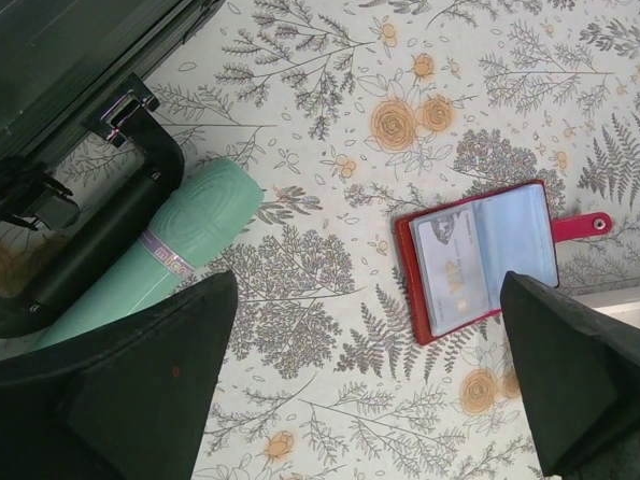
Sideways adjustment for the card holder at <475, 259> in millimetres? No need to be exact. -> 82 millimetres to the right
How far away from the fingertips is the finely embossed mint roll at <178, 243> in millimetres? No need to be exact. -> 154 millimetres
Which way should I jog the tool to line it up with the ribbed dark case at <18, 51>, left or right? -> Left
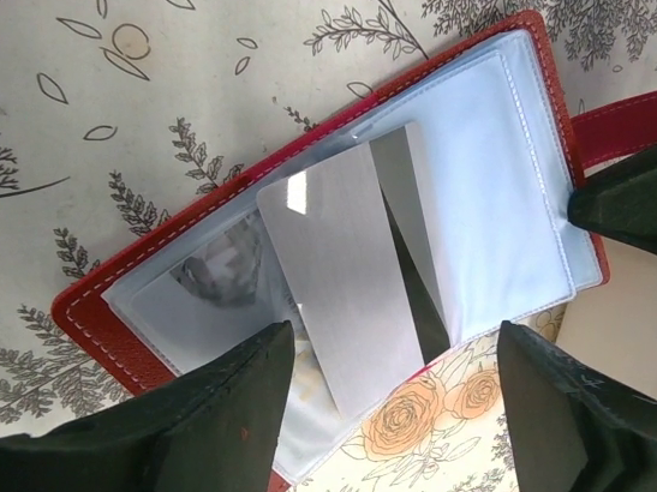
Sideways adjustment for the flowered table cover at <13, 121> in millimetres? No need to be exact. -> 80 millimetres to the left
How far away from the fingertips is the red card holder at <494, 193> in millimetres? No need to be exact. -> 58 millimetres
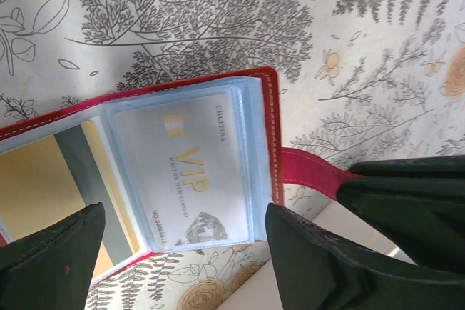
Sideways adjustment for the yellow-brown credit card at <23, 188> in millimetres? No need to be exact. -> 74 millimetres to the left
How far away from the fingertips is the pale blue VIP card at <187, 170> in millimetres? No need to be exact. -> 20 millimetres
